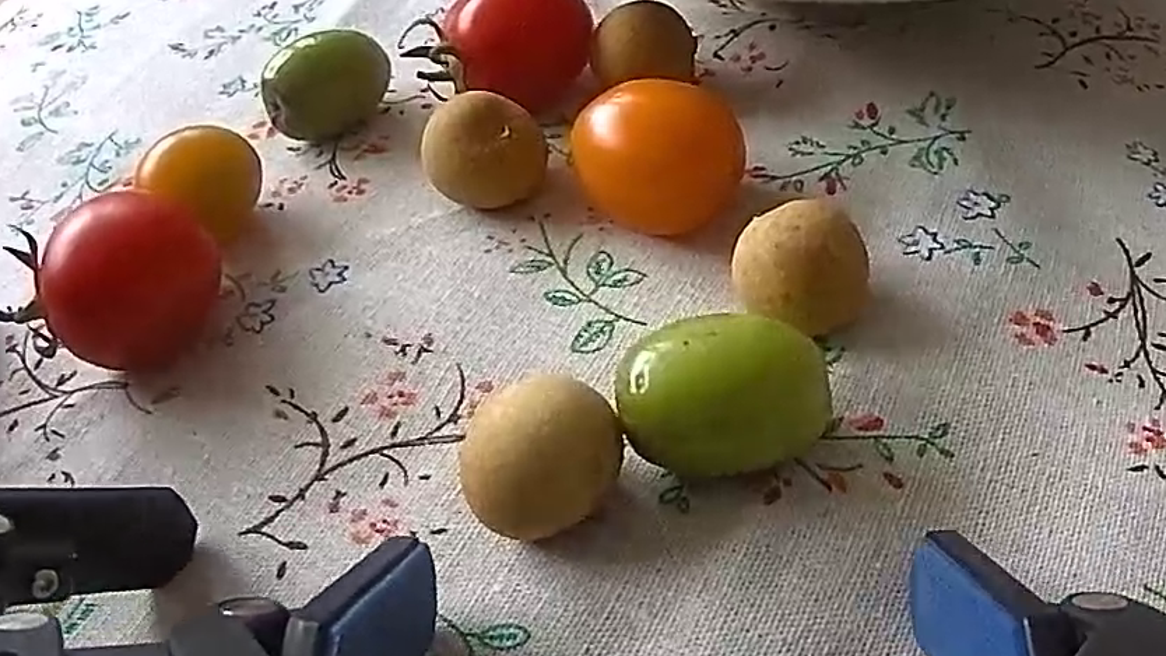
Reading the objects left to right like words in a sentence, does the green fruit near <719, 395> come after or before the red tomato near <129, 267>?
[A] before
[B] after
[B] after
If a tracker's offset is estimated x minus true x (rightward positive), and it put the estimate on the green fruit near <719, 395> when the truth was the red tomato near <129, 267>, is the offset negative or positive?
[A] negative
[B] positive
[B] positive
